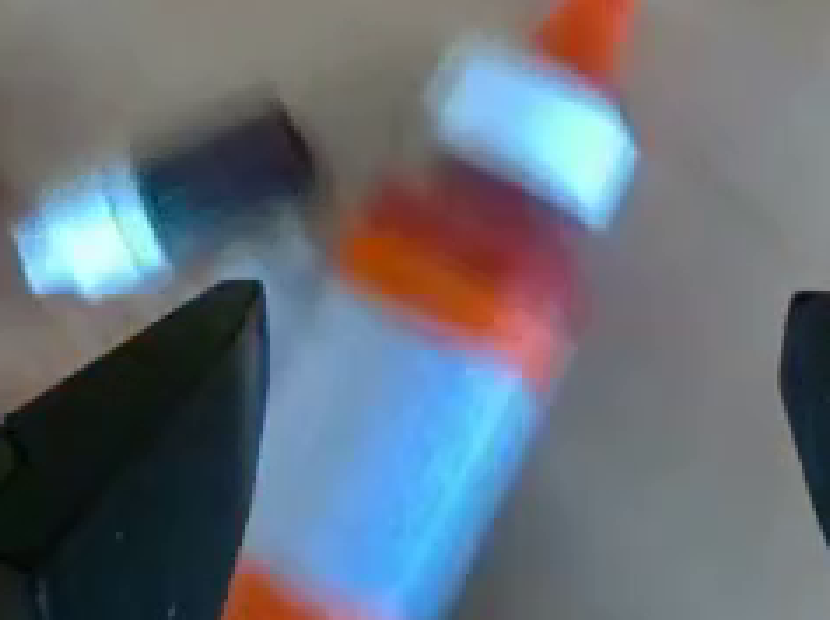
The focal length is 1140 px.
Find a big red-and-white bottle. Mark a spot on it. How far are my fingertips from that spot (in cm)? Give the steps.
Where the fingertips would meet: at (550, 347), depth ~ 11.0 cm
Big red-and-white bottle: at (411, 401), depth ~ 14.6 cm
Forward = object depth - fingertip depth = 14.6 - 11.0 = 3.6 cm
Right of the fingertips ~ -1.4 cm
Down from the fingertips ~ 1.3 cm
Total distance = sqrt(forward**2 + right**2 + down**2) = sqrt(3.6**2 + (-1.4)**2 + 1.3**2) = 4.1 cm
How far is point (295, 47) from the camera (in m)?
0.190
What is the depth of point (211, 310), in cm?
9.9
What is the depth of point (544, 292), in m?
0.151
